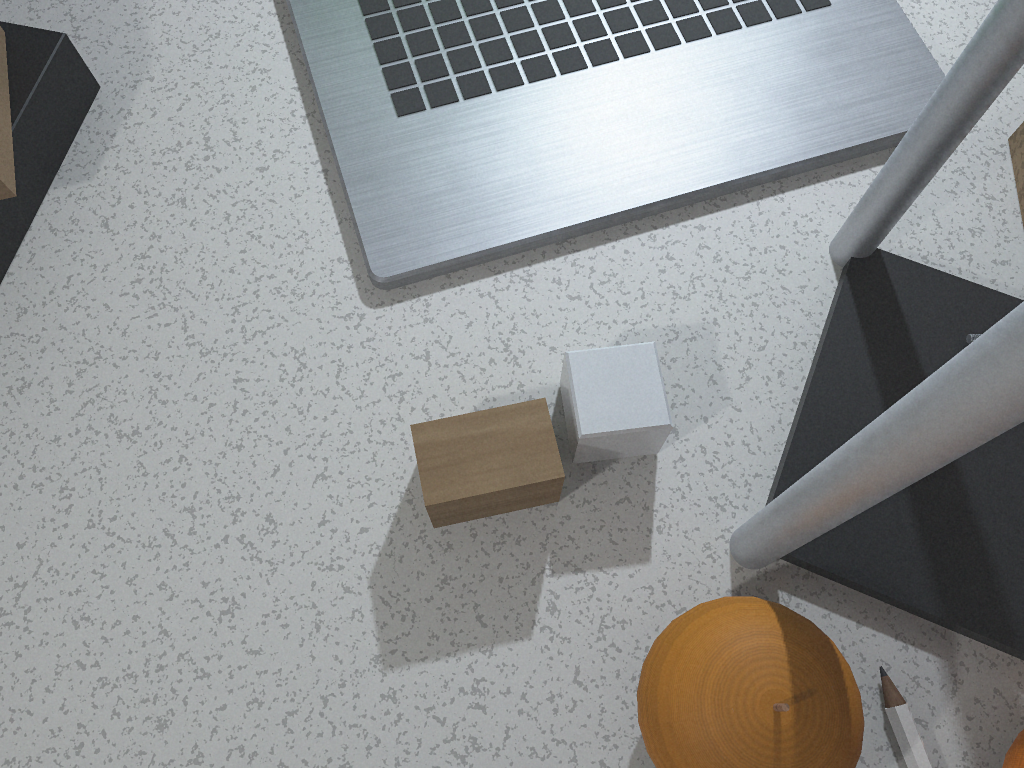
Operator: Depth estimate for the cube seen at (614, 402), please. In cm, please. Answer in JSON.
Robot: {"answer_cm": 36.4}
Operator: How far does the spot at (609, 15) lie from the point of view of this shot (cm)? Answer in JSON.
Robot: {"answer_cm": 48.3}
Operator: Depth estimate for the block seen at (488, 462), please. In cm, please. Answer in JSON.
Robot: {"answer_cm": 35.0}
